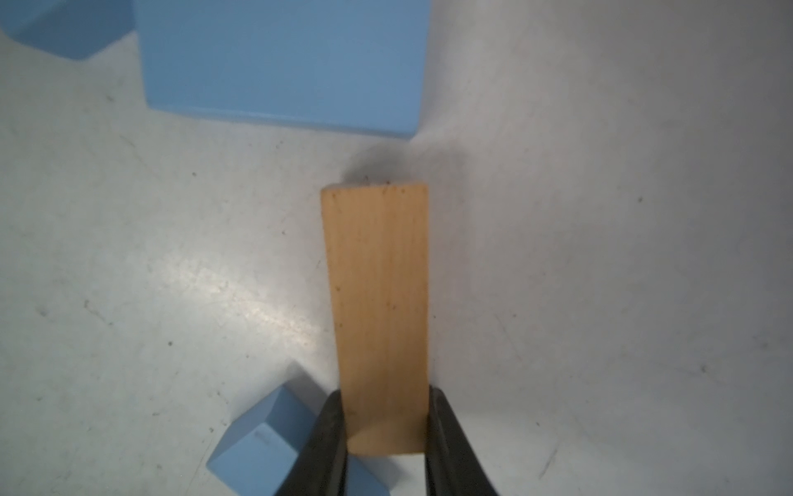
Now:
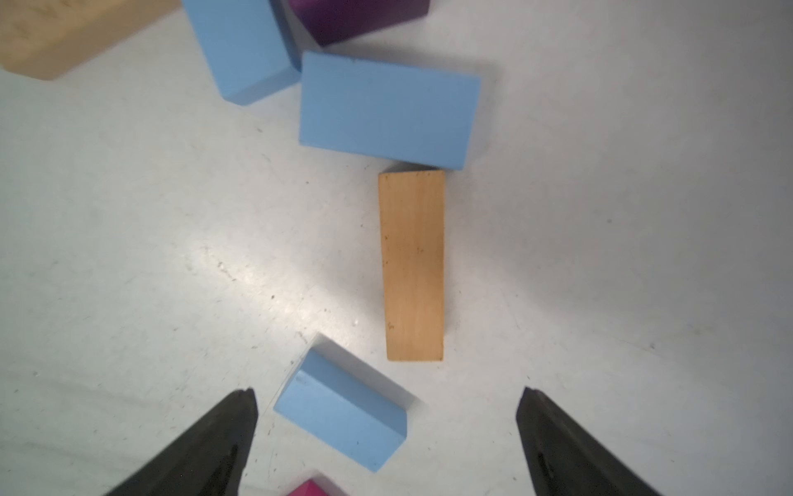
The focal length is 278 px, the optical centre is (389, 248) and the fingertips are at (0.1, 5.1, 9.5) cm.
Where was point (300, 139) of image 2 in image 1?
[149, 98]
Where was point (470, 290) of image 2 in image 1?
[448, 313]
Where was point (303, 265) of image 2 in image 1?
[207, 296]
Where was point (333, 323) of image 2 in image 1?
[263, 370]
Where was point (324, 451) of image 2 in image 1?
out of view
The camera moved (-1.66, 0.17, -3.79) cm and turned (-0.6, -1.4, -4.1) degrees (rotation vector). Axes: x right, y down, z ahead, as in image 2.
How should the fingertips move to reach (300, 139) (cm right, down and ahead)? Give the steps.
Match in image 1: (149, 98)
Lens distortion: small
With the camera's turn undone = (149, 98) rotated by (0.6, 1.4, 4.1) degrees = (170, 81)
Parallax in x = 170 - 300 = -130 px
Pixels from centre = 170 - 389 = -219 px
Depth = (focal length * move right - pixels from centre * move ahead) / parallax = (278 * (-1.66) - (-219) * (-3.79)) / (-130) = (-461.48 - 830.01) / (-130) = -1291.49 / (-130) = 9.9 cm
Right of the camera: about -3.2 cm
Down from the camera: about -3.6 cm
From the fingertips = (right, down, depth) - fingertips = (-3.2, -3.6, 9.9) - (0.1, 5.1, 9.5) = (-3.3, -8.7, 0.4) cm
Between the fingers? no
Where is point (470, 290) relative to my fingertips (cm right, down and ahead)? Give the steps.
Match in image 1: (448, 313)
Lens distortion: small
With the camera's turn undone = (448, 313) rotated by (0.6, 1.4, 4.1) degrees = (450, 315)
Parallax in y = 315 - 290 = 25 px
Pixels from centre = 315 - 248 = 67 px
Depth = (focal length * move down - pixels from centre * move ahead) / parallax = (278 * 0.17 - 67 * (-3.79)) / 25 = (47.26 - (-253.93)) / 25 = 301.19 / 25 = 12.0 cm
Right of the camera = (x - centre x) * depth / focal length = (470 - 389) * 12.0 / 278 = 3.5 cm
Down from the camera = (y - centre y) * depth / focal length = (290 - 248) * 12.0 / 278 = 1.8 cm
From the fingertips = (right, down, depth) - fingertips = (3.5, 1.8, 12.0) - (0.1, 5.1, 9.5) = (3.4, -3.3, 2.5) cm
Between the fingers? no
